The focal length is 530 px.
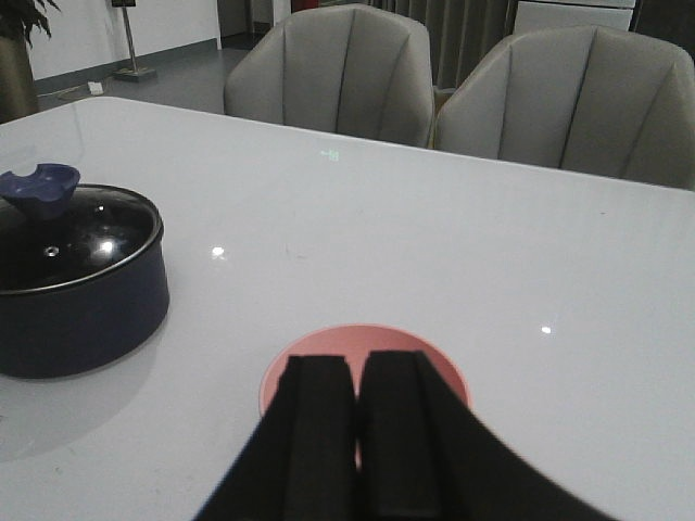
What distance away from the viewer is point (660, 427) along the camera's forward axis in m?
0.401

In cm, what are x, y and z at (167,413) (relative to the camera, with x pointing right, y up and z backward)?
(-13.1, -12.3, -40.1)

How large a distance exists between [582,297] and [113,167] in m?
0.662

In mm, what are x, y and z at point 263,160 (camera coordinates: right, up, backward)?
(-127, 138, -841)

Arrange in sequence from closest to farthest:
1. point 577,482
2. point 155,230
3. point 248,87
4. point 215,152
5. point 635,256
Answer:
1. point 577,482
2. point 155,230
3. point 635,256
4. point 215,152
5. point 248,87

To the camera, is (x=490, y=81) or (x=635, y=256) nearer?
(x=635, y=256)

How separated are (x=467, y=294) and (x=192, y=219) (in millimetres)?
347

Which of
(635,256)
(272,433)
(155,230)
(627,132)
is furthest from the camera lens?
(627,132)

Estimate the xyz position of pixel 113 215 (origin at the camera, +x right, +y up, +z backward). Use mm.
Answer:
(-200, 28, -468)

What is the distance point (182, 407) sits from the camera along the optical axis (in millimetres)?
406

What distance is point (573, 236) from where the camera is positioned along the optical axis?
0.651 m

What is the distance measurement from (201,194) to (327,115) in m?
0.601

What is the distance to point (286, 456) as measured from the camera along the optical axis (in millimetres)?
83

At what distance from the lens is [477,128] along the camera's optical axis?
1.078 meters

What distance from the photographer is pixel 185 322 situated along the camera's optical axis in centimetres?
49.1

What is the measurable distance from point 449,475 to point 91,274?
15.00 inches

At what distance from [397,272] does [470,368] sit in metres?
0.151

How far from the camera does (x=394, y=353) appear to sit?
11.5cm

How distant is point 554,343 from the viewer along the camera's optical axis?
48.0 cm

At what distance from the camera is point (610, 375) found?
1.469 feet

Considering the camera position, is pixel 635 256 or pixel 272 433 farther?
pixel 635 256

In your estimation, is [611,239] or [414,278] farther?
[611,239]

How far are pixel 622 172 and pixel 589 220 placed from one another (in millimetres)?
408
